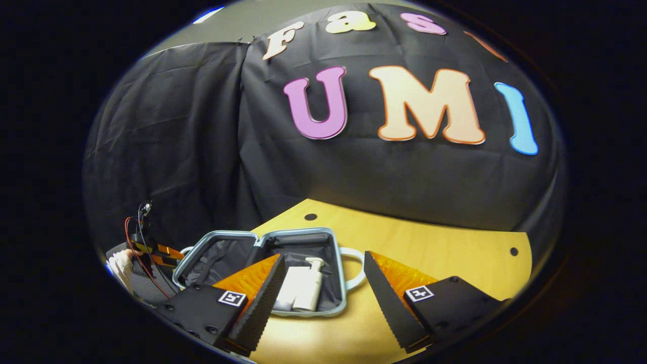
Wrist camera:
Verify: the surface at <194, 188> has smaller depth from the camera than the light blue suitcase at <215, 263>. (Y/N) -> N.
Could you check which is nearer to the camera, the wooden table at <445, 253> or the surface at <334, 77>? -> The wooden table at <445, 253>.
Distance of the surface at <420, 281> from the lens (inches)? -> ~3.1in.
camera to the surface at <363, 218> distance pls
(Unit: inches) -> ~24.6in.
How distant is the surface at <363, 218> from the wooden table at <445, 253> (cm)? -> ~35.8cm.
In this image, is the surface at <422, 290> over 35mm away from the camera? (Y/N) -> Y.
